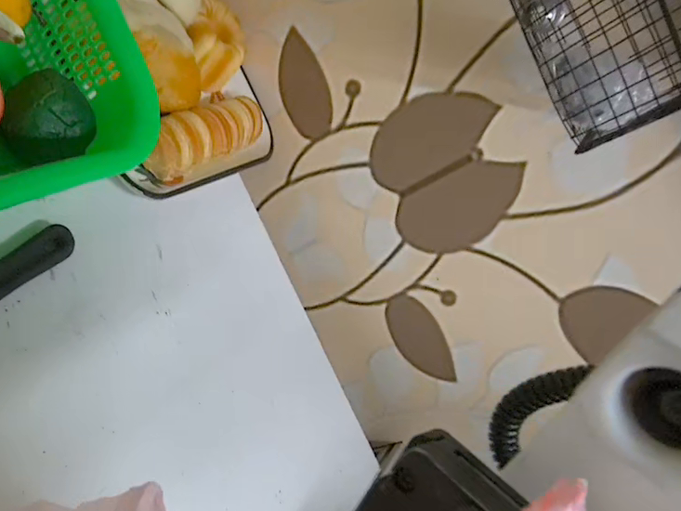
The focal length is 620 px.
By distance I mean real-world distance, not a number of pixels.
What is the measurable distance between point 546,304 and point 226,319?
1.057ft

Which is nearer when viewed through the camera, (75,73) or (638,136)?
(75,73)

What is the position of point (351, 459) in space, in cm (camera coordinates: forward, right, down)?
(67.3, 1.0, 21.0)

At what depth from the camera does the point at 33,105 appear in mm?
407

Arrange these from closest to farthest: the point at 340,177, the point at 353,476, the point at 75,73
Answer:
the point at 75,73 → the point at 353,476 → the point at 340,177

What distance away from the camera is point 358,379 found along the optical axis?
0.780 metres

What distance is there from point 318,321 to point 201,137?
0.281 m

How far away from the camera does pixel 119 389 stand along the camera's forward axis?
45.1 centimetres

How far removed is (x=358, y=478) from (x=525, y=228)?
0.964 ft

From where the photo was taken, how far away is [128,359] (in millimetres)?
469

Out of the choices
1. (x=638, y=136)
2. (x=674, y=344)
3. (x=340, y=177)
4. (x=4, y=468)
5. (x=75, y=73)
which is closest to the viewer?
(x=674, y=344)

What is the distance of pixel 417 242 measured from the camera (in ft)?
2.335

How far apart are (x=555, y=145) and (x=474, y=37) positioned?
12.0 cm

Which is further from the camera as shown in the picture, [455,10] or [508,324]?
[508,324]

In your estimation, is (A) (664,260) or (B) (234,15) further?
(B) (234,15)

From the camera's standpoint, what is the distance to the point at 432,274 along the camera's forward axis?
28.06 inches

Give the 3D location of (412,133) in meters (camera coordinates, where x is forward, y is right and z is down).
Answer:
(0.685, 0.067, -0.112)

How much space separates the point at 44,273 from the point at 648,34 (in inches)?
19.41

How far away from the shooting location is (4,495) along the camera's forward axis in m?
0.346

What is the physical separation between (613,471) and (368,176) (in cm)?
55.6

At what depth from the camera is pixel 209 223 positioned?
2.020ft

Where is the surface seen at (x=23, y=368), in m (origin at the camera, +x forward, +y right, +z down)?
(0.389, -0.217, 0.072)

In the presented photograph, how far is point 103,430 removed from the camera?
42.6 cm
